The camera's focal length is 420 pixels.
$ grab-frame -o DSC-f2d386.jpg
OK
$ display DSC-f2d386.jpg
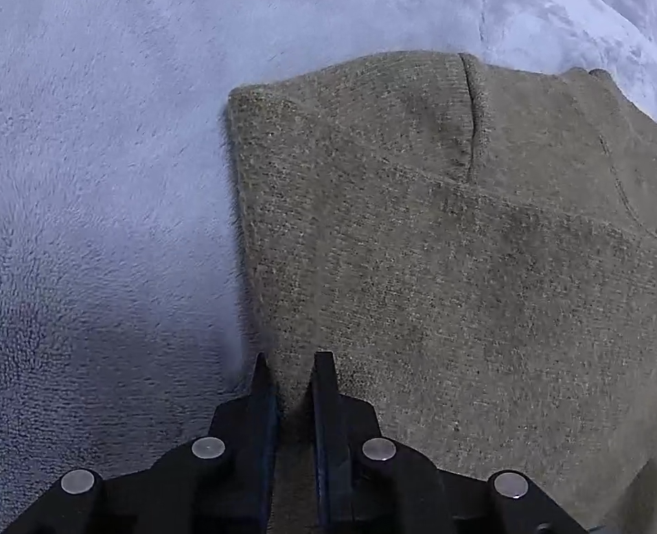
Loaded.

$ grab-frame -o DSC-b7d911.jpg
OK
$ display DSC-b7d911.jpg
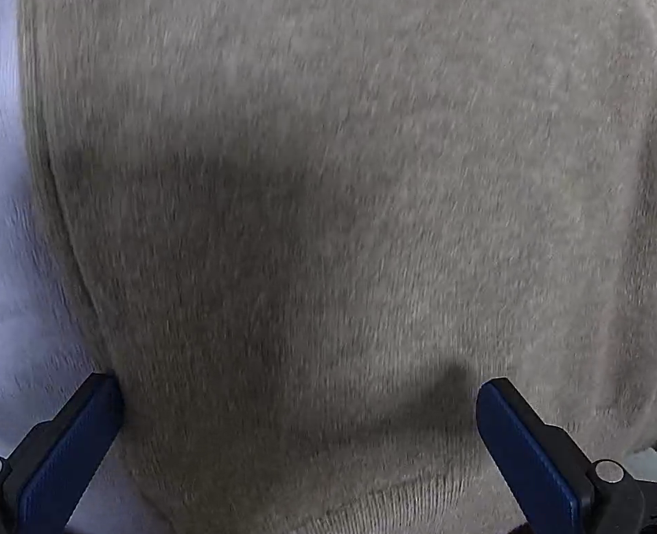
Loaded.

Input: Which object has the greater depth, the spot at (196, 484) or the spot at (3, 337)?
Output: The spot at (196, 484)
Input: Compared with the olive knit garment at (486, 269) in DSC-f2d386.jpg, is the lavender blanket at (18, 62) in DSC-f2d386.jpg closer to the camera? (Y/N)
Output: Y
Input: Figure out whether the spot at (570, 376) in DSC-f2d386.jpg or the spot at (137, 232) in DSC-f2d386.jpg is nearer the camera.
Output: The spot at (137, 232) in DSC-f2d386.jpg
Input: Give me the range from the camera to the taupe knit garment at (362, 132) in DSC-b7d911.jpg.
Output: 0.106 m
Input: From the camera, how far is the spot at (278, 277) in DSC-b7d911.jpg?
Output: 0.109 m
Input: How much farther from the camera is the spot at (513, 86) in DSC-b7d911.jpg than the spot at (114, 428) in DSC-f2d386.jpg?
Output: 0.029 m
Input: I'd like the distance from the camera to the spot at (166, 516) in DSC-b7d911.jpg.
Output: 0.119 m
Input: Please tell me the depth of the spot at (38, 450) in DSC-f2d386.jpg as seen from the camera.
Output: 0.080 m
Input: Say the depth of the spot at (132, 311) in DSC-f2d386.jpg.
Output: 0.096 m
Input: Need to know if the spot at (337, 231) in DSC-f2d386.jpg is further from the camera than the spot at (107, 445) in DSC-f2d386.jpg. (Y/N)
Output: Y
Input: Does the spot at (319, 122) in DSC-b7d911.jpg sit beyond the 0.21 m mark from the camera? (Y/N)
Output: N
